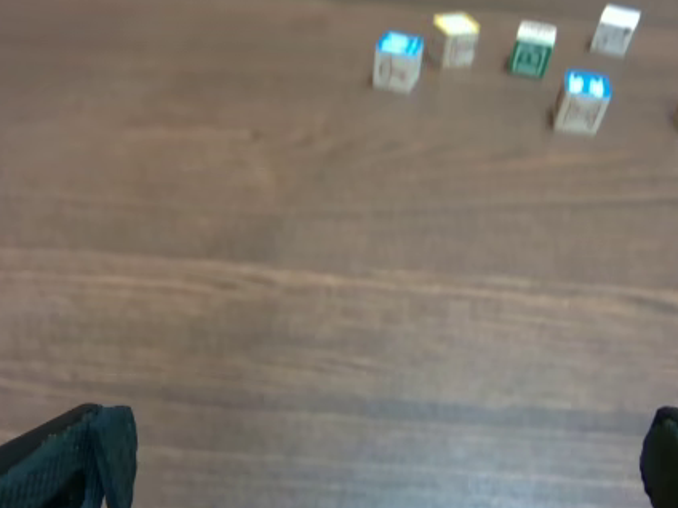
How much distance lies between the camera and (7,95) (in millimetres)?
376

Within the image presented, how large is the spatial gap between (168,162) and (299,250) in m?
0.11

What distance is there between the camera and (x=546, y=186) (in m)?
0.32

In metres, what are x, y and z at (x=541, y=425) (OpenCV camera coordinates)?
(0.082, 0.070, 0.206)

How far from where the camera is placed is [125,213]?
0.29m

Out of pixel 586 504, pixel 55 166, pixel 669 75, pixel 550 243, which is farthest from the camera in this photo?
pixel 669 75

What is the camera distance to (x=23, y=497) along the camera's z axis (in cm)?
7.2

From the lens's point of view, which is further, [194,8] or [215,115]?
[194,8]

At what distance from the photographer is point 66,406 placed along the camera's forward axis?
0.21 m

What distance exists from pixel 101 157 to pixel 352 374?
21.5 centimetres

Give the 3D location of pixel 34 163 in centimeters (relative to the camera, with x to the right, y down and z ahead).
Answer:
(-18.3, -5.5, 32.1)

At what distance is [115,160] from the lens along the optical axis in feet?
1.06

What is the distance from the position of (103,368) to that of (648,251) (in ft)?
0.92

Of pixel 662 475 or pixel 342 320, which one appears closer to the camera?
pixel 662 475

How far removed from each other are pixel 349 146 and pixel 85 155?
0.538ft

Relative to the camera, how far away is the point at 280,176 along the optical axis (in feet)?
1.04

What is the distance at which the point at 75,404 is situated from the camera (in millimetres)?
211

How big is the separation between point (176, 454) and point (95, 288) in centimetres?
9.8

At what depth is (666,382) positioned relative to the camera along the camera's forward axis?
220 mm

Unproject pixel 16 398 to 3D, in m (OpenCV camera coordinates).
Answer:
(-0.128, 0.058, 0.213)

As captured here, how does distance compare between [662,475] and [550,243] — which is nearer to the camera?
[662,475]

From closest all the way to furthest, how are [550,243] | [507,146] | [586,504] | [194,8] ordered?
[586,504]
[550,243]
[507,146]
[194,8]

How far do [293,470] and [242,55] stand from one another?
0.34 metres
